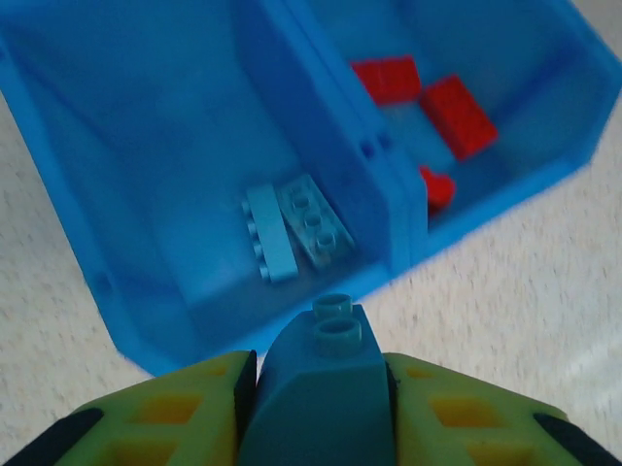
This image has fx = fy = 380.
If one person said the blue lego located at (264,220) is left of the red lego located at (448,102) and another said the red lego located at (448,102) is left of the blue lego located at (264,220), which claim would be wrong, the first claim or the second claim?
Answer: The second claim
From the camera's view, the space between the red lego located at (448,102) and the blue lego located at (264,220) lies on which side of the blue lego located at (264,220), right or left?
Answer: Right
